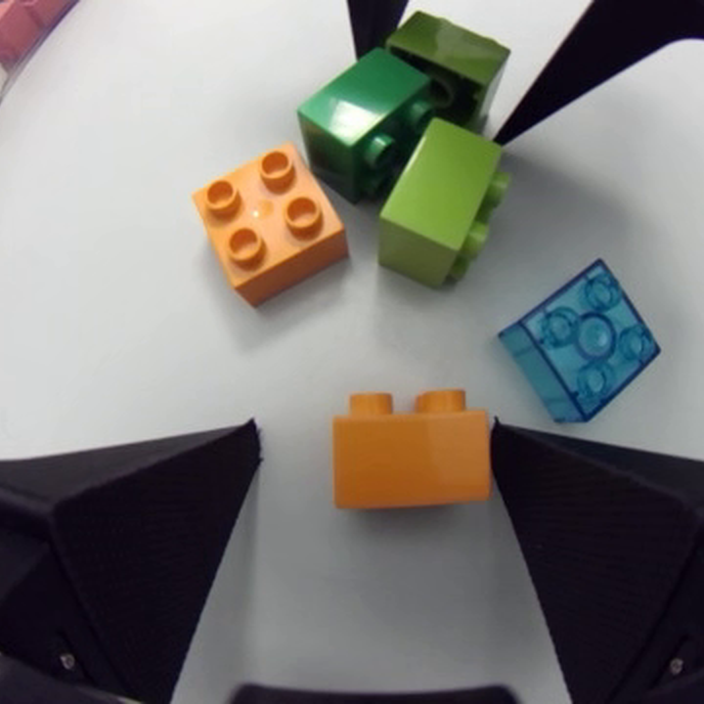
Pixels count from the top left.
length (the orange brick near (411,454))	3.2 cm
